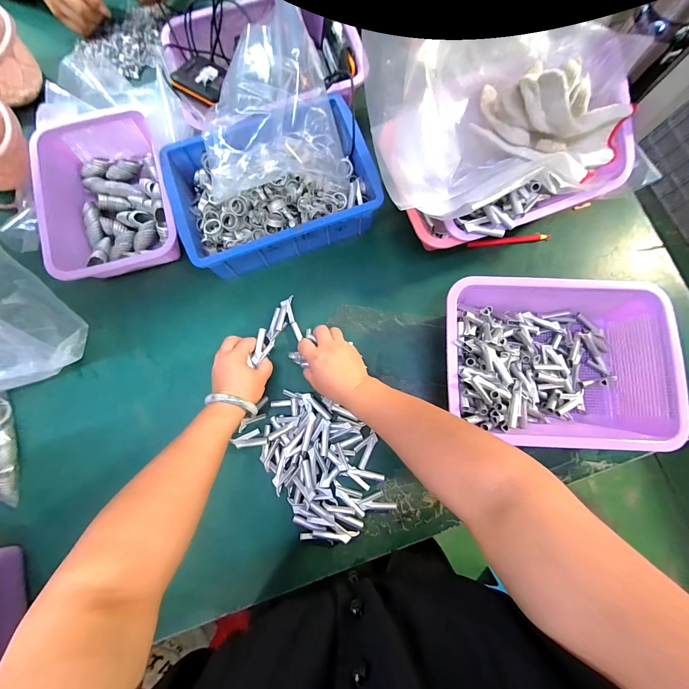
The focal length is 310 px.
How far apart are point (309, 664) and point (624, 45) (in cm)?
65.9

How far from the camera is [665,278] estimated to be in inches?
19.29

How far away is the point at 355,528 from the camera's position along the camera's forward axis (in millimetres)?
433

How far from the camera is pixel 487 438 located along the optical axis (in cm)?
28.4

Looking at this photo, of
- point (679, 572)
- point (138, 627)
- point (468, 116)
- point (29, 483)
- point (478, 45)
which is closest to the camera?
point (138, 627)

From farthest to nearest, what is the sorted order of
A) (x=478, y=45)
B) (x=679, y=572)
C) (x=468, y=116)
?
(x=679, y=572), (x=468, y=116), (x=478, y=45)

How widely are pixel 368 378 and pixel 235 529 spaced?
0.973ft

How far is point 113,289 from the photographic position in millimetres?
501

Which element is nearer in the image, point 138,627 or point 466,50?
point 138,627

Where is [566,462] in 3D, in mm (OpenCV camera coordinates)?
(327, 174, 451)

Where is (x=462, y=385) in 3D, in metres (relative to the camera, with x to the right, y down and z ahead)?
(0.155, 0.054, 0.402)

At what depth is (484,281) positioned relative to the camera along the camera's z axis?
1.394 feet

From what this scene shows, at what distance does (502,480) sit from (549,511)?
0.035 m

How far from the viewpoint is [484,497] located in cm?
25.2

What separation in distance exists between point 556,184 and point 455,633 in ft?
1.569

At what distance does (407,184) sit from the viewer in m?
0.392

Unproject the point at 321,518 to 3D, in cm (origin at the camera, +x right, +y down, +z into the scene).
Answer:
(-3.2, 24.4, 42.9)

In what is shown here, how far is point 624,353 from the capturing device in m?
0.449

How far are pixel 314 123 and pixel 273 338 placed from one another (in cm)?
33.3

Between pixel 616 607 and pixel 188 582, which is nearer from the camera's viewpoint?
pixel 616 607

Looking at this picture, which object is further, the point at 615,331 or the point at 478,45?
the point at 615,331

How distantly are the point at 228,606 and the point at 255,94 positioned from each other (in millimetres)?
736

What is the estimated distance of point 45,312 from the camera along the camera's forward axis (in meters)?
0.444
